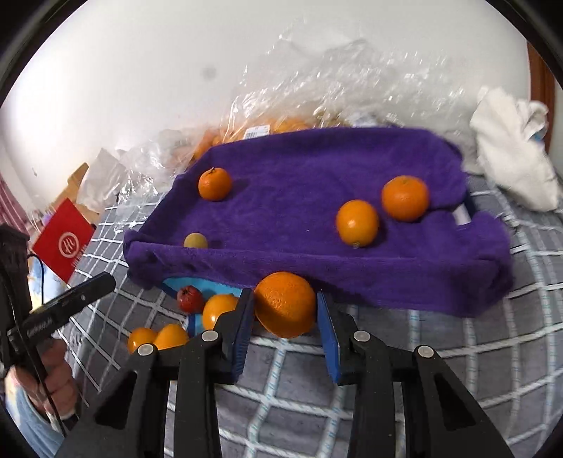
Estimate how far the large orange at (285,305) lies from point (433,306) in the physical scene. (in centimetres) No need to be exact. 10
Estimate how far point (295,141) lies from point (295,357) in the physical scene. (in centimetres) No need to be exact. 25
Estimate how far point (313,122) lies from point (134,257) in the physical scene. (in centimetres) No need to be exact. 32
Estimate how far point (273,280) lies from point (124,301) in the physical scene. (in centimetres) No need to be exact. 20
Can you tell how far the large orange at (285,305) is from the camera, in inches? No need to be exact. 4
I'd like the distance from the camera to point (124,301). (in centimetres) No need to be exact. 19
